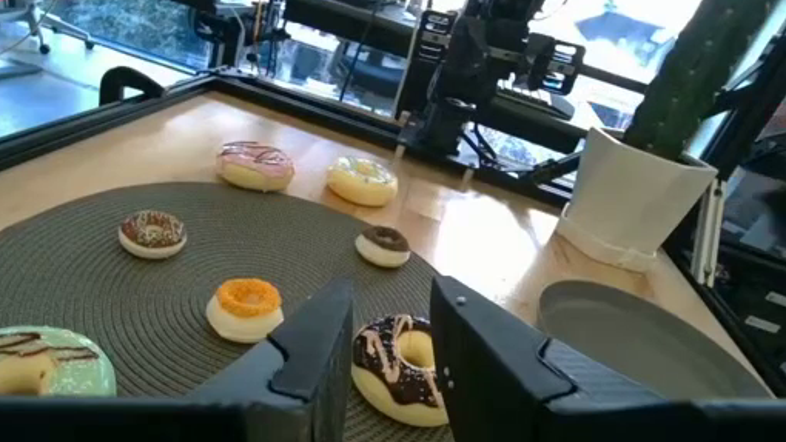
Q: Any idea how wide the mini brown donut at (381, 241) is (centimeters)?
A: roughly 5 cm
